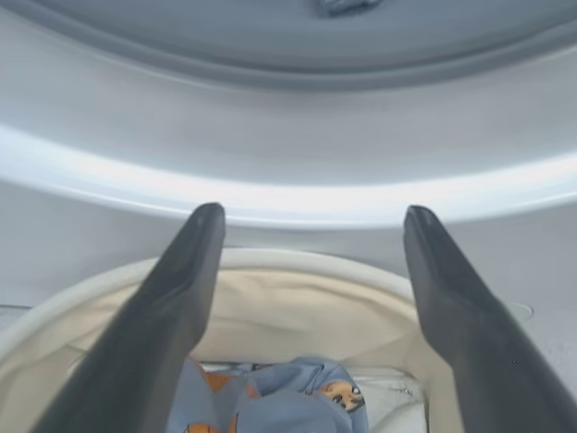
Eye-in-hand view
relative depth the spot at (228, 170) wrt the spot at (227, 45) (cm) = 6.1
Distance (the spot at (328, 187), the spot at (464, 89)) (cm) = 9.5
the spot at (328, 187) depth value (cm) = 25.1
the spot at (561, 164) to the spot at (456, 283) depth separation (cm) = 12.8
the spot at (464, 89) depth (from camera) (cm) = 18.1
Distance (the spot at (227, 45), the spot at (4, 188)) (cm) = 13.8
